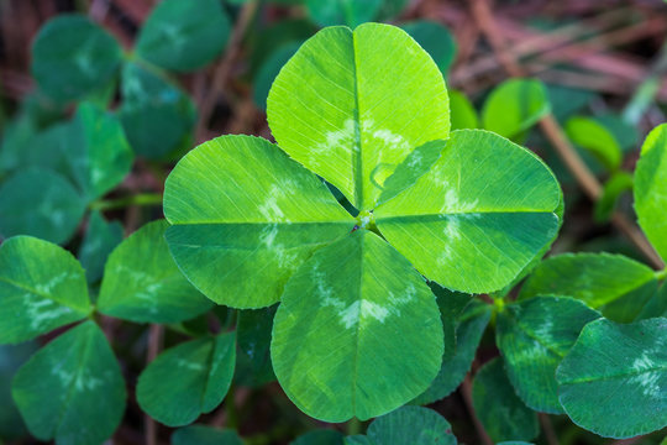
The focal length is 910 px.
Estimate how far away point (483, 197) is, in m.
0.094
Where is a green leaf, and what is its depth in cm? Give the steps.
Pixel: (355, 330)
Opposite edges: (330, 419), (379, 239)
Span in pixels = sqrt((379 - 330)^2 + (419 - 239)^2) = 187 px
Real span ≈ 1.9 cm
Depth = focal length * real span / span in pixels = 910 * 1.9 / 187 = 9.2 cm
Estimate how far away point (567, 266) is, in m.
0.107
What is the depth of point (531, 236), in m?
0.092
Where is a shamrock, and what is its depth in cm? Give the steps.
Pixel: (372, 246)
Opposite edges: (276, 372), (435, 64)
Span in pixels = sqrt((435 - 276)^2 + (372 - 64)^2) = 347 px
Real span ≈ 3.6 cm
Depth = focal length * real span / span in pixels = 910 * 3.6 / 347 = 9.4 cm
